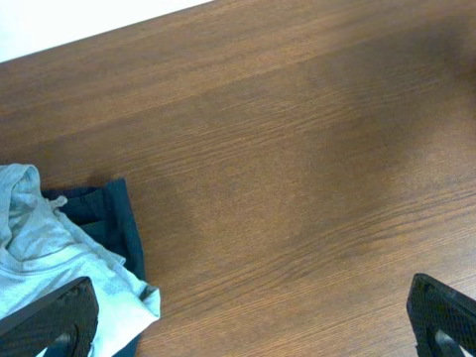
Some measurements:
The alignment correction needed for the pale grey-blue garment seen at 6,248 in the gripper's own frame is 9.4 inches to the left and 4.8 inches down.
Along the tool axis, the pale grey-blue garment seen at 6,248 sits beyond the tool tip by 6.9 inches.
